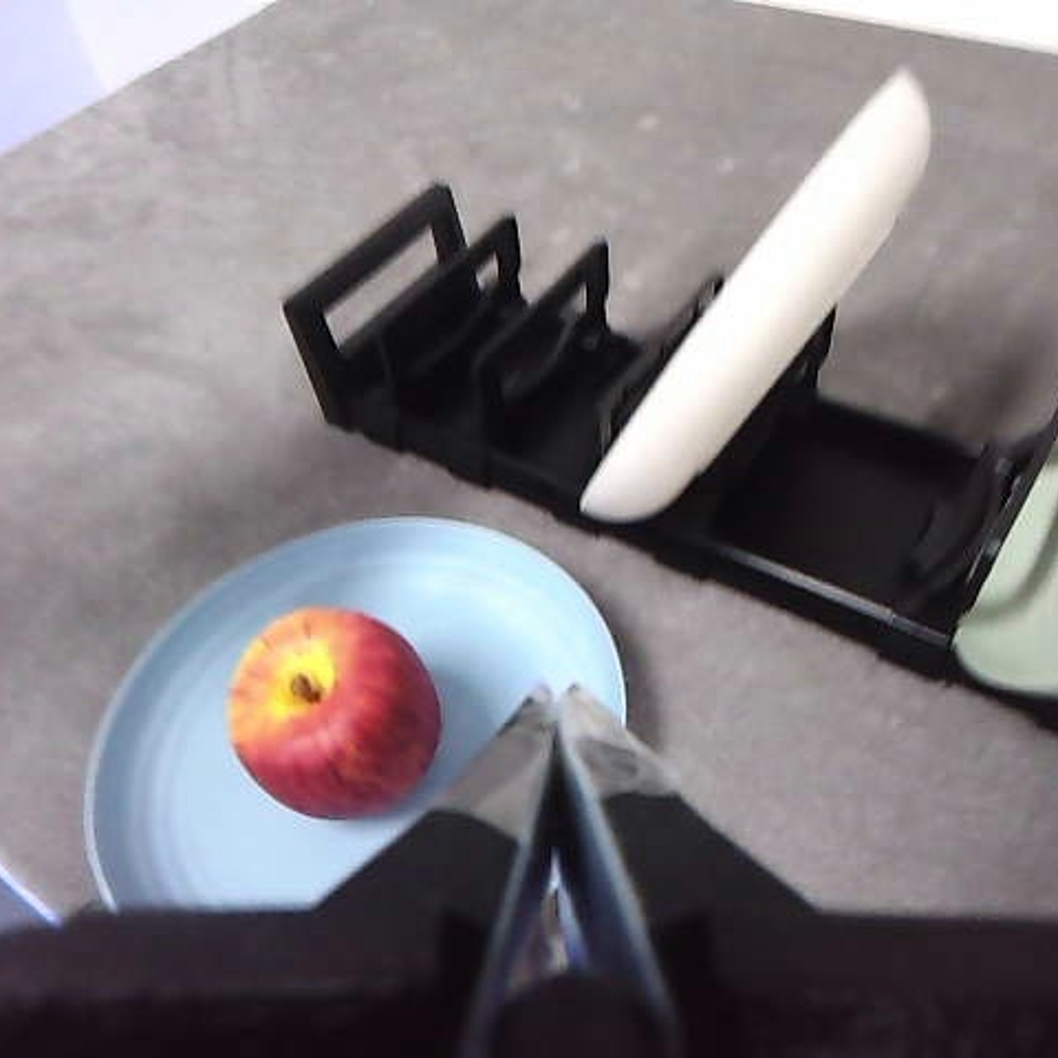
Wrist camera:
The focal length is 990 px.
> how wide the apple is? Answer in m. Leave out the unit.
0.072
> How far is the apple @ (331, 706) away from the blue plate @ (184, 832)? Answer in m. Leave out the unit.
0.097
